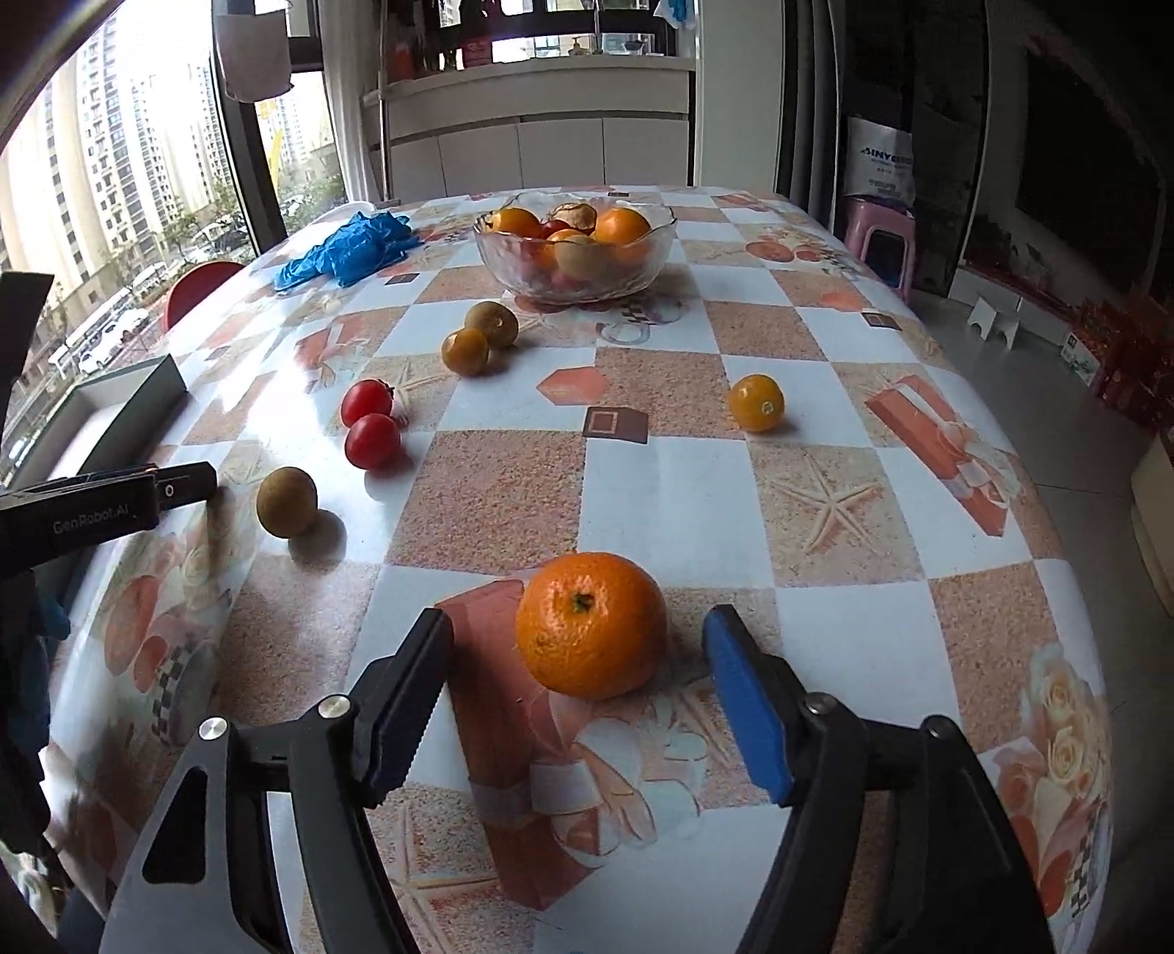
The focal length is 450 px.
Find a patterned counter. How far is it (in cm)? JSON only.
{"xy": [661, 478], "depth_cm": 16.1}
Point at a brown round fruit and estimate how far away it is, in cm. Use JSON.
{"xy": [287, 503], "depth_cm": 13.7}
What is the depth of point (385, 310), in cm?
27.2
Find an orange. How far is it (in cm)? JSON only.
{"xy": [591, 624], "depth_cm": 9.7}
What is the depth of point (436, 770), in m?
0.100
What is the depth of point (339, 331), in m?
0.260
